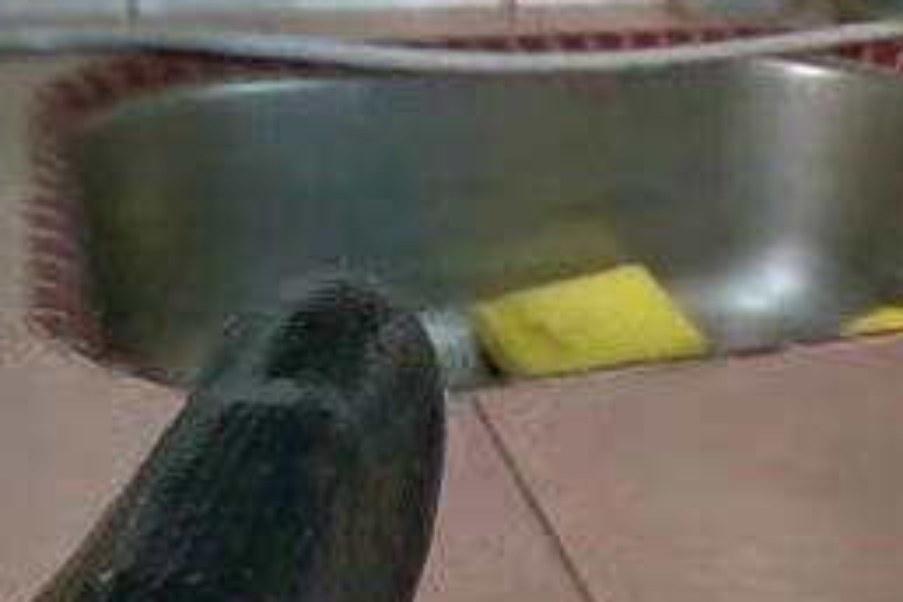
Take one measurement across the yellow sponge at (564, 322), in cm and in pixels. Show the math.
Real span ~ 9.9 cm
Edges: (478, 333), (680, 308)
Apparent span = sqrt((680 - 478)**2 + (333 - 308)**2) = 204 px
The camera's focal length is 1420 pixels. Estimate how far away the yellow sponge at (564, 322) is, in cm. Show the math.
Distance = focal length * real span / apparent span = 1420 * 9.9 / 204 = 68.9 cm
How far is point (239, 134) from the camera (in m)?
0.616
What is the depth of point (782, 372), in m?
0.365
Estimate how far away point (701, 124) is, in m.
0.702
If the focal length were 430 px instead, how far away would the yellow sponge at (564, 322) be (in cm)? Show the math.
Distance = focal length * real span / apparent span = 430 * 9.9 / 204 = 20.9 cm
